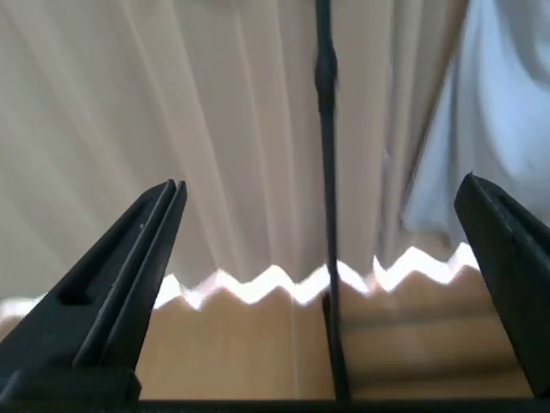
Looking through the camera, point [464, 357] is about 1.034 metres away.
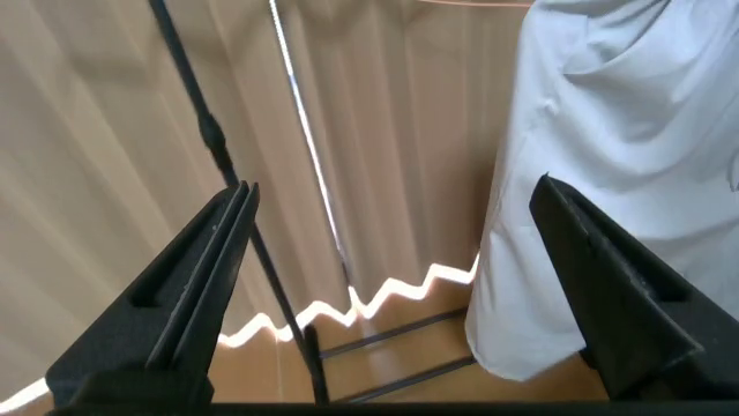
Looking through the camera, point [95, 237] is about 0.945 metres away.
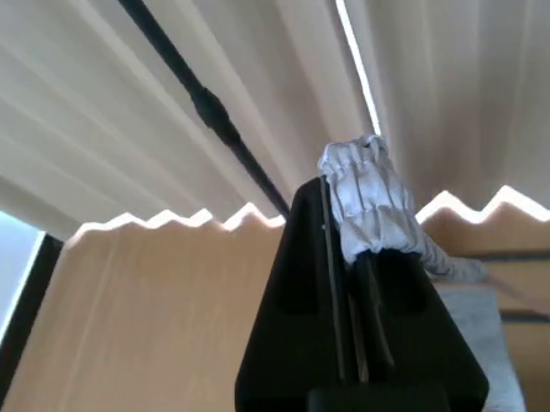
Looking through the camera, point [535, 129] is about 0.873 metres away.
